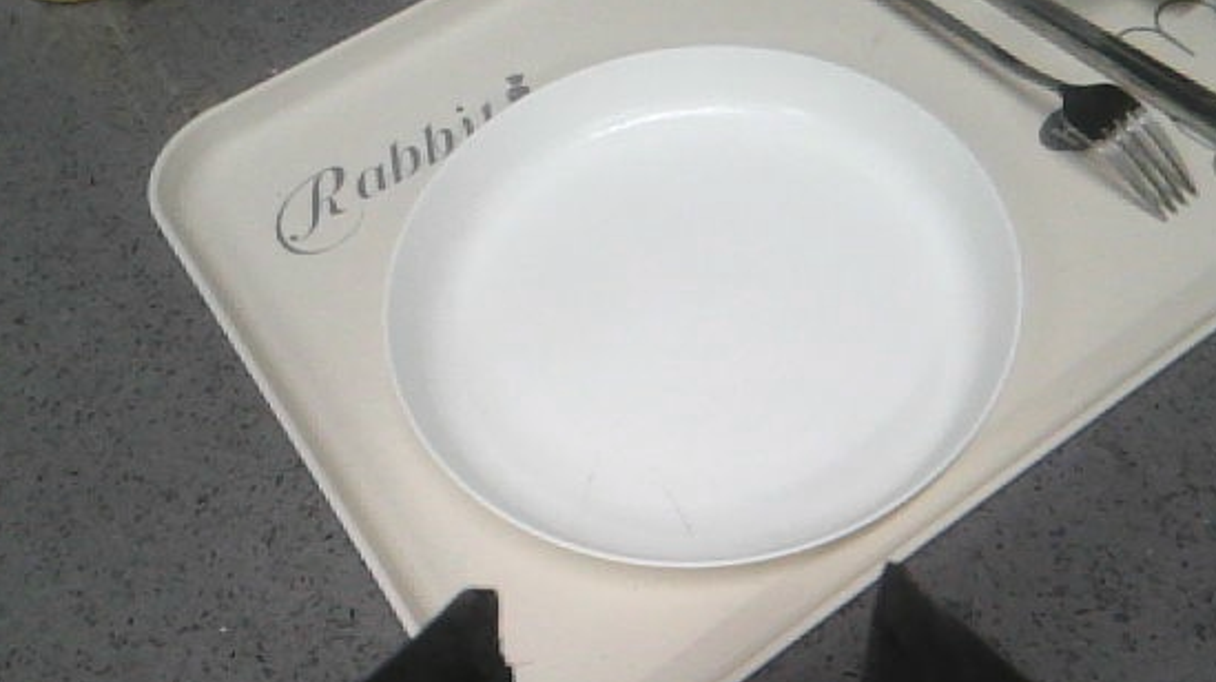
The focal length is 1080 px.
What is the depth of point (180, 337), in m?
0.342
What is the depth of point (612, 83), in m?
0.361
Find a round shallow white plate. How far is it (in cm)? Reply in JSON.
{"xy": [705, 300], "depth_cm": 33.1}
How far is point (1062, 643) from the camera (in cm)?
27.3
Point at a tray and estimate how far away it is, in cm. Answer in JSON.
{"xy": [286, 189], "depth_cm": 36.7}
